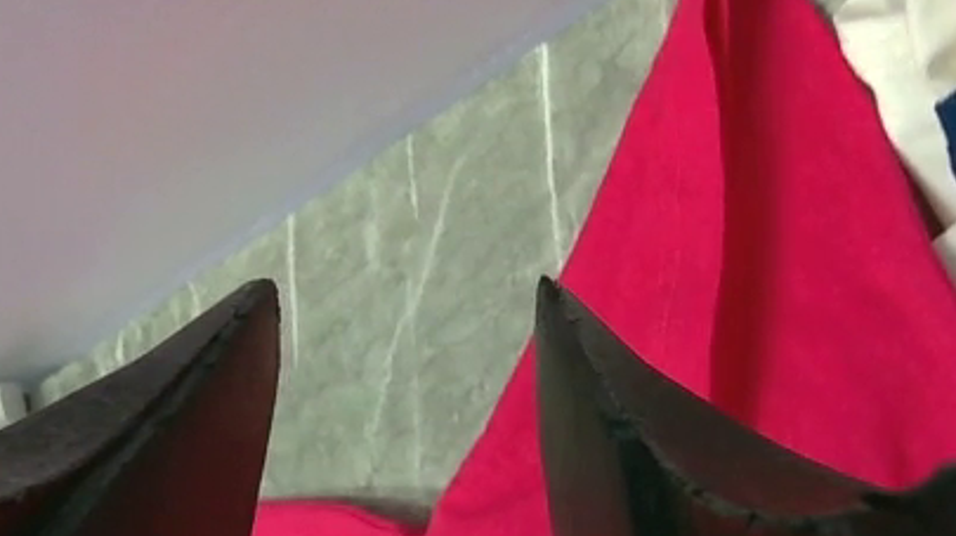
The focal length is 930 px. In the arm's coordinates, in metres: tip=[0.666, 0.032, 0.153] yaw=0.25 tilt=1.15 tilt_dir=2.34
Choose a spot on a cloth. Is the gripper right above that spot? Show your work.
Cloth: at (751, 251)
Spot straight below the gripper: (778, 277)
Gap right in the picture ~ -0.007 m
Gap up in the picture ~ 0.007 m
Picture right, in the arm's axes = (cos(yaw), sin(yaw)) = (cos(0.25), sin(0.25)) = (0.969, 0.247)
Picture up, in the arm's axes = (-sin(yaw), cos(yaw)) = (-0.247, 0.969)
Move = gap right * picture right + gap up * picture up = -0.007 * (0.969, 0.247) + 0.007 * (-0.247, 0.969) = (-0.009, 0.005) m
New position = tip + move = (0.666, 0.032) + (-0.009, 0.005) = (0.657, 0.037) m
Distance to move = sqrt((-0.009)**2 + 0.005**2) = 0.010 m
Lined up (within 0.02 m)? 0.010 < 0.02, so yes
